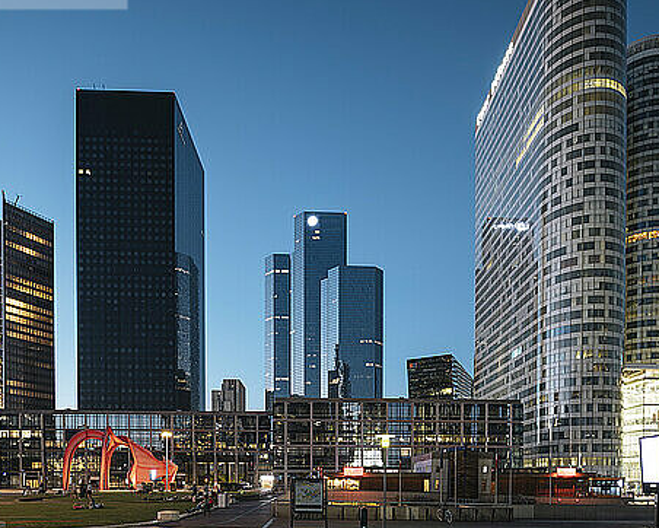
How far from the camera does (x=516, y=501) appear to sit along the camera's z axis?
72912 millimetres

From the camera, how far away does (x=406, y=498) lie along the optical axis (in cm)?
7729

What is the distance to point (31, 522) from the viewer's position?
5020cm

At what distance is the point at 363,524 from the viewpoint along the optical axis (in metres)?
43.6

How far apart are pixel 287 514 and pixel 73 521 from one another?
1344 cm

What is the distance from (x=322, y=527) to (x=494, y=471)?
29458 millimetres

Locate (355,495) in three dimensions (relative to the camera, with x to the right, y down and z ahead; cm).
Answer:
(222, 2000, 7324)

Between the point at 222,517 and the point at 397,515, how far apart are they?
46.1ft

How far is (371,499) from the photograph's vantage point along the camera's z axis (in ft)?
241

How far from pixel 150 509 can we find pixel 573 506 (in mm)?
32109

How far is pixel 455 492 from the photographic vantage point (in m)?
69.6

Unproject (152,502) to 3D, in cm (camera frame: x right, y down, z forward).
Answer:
(-1625, 2195, 7830)

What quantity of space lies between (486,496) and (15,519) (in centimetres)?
3932

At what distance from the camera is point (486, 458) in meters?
72.5

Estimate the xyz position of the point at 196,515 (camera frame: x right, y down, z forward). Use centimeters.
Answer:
(-973, 1842, 6222)

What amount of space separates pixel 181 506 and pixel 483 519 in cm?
2838

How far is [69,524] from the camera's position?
49622mm

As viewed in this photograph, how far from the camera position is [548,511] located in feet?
191
